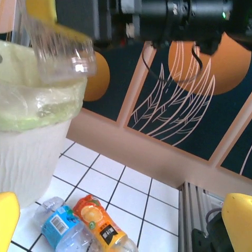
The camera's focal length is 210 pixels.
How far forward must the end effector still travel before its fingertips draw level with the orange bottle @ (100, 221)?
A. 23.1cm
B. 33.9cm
A
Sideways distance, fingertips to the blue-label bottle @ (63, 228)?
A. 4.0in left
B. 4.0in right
A
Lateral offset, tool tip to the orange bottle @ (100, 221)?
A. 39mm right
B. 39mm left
B
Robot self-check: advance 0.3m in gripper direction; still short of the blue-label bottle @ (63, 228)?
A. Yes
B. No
B
